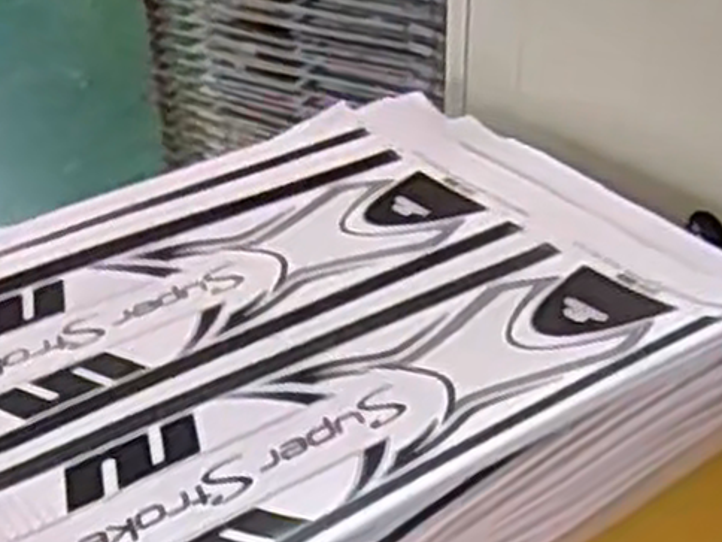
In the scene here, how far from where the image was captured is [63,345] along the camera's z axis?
18.85 inches

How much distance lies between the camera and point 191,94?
2.013 meters

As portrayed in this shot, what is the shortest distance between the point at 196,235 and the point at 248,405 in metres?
0.127

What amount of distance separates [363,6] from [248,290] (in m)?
1.374

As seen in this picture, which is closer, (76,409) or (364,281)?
(76,409)

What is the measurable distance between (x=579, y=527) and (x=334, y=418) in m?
0.107

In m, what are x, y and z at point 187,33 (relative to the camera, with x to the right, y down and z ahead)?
(-0.286, -0.385, 1.989)

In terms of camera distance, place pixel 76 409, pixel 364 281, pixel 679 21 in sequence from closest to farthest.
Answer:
1. pixel 76 409
2. pixel 364 281
3. pixel 679 21

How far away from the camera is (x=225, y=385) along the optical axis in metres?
0.459

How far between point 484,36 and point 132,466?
1.161 feet

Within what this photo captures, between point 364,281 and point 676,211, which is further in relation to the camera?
point 676,211

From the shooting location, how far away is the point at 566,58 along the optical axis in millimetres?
628

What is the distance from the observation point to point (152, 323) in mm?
490

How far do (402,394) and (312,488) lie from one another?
0.203 feet

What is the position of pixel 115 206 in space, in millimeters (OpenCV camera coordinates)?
(-117, -30, 568)

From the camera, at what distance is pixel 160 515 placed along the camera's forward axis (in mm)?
394

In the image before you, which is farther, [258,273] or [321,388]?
[258,273]

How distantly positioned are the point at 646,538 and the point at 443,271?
0.142 meters

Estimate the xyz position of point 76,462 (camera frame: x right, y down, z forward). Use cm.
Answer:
(-10.2, 6.8, 41.9)

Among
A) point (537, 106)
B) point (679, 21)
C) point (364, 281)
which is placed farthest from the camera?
point (537, 106)

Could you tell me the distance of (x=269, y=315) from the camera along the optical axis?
49.6 cm

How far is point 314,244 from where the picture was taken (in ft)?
1.779

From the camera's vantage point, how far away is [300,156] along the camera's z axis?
61.2 centimetres
